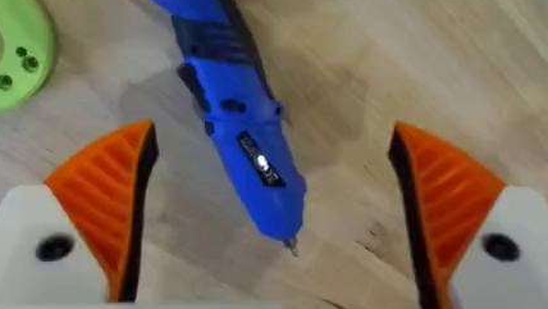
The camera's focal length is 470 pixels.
What's the depth to the thick bright-blue powered screwdriver at (x=228, y=96) in cm?
~27.1 cm.
camera to the surface at (x=292, y=31) distance pls
Use cm.
~32.6 cm.
I want to know how far the surface at (x=249, y=198) is from the camera. Use cm.
~29.4 cm.
How far does the surface at (x=309, y=99) sit from the surface at (x=17, y=118) in cm?
~19.8 cm.
Has the surface at (x=17, y=118) got more than 20 cm of space between it and the camera? Write 1 for yes and 0 for no.
1
